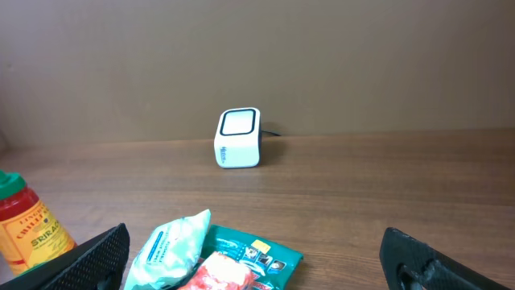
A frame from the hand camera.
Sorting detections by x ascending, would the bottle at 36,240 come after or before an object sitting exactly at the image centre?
Before.

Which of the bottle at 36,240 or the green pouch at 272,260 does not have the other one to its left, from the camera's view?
The bottle.

